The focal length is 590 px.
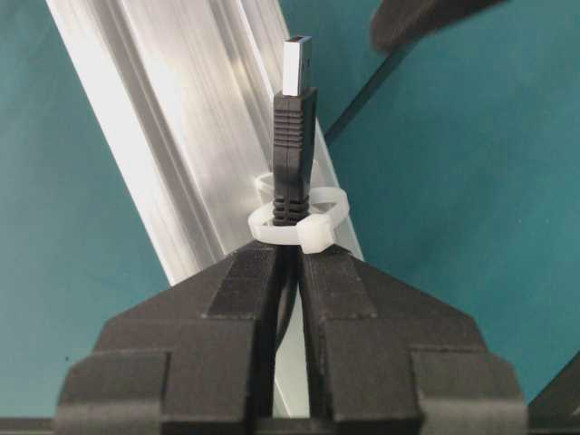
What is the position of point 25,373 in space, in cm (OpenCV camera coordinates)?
(-9.7, 5.4, 21.4)

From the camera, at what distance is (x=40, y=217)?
0.201m

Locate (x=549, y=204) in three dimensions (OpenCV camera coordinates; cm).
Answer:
(10.1, -0.8, 23.6)

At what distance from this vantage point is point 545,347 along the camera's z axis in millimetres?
251

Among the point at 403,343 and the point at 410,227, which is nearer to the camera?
the point at 403,343

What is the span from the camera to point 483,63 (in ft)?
0.714

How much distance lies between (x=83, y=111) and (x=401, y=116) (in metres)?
0.111

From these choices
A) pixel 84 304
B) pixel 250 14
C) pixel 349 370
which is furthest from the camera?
pixel 84 304

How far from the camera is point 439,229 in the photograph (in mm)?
233

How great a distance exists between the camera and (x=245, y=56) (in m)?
0.184

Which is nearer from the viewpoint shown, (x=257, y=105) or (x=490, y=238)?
(x=257, y=105)

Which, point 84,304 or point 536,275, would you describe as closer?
point 84,304

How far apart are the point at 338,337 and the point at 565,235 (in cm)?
19.0

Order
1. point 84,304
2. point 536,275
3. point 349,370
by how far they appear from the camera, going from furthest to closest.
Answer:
point 536,275, point 84,304, point 349,370

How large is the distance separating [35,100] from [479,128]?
0.157 meters

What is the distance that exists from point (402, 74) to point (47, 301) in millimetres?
150

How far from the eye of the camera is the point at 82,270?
20.8 cm

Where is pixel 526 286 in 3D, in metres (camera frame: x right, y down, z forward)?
(0.095, 0.025, 0.244)

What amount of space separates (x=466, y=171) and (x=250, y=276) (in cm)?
14.0

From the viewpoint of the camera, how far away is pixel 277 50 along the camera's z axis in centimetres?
18.1

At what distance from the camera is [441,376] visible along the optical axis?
74 mm

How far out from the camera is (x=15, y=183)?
7.73 inches

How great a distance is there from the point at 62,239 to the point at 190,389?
150 mm
